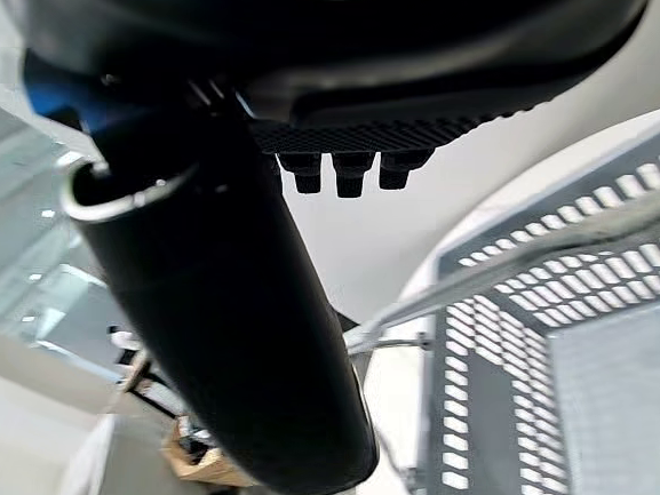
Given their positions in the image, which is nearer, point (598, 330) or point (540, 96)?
point (540, 96)

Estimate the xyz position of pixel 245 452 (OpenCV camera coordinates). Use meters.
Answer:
(-0.018, 0.043, 0.071)

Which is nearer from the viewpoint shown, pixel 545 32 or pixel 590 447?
pixel 545 32

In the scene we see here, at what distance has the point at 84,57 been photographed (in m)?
0.05

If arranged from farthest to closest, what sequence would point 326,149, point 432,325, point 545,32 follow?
1. point 432,325
2. point 326,149
3. point 545,32

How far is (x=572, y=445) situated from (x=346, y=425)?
14.06 inches

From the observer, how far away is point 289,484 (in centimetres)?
7.8

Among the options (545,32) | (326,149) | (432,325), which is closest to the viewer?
(545,32)

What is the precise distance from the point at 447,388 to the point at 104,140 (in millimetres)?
293

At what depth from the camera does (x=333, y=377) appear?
0.07 metres

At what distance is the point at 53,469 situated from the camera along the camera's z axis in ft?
4.02

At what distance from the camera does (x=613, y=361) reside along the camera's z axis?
348 mm

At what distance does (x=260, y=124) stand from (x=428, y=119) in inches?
1.19

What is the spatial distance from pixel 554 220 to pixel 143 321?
0.34m

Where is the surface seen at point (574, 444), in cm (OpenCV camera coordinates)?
(22.9, 18.4, 31.9)

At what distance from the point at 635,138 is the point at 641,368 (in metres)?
0.22

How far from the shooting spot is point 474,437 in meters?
0.27

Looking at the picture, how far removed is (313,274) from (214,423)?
0.115ft

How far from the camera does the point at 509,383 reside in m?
0.32

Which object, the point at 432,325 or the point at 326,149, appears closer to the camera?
the point at 326,149

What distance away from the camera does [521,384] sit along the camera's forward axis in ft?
1.07

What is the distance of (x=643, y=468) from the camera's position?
291 millimetres

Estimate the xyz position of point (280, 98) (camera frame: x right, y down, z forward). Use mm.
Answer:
(-8, -24, 56)
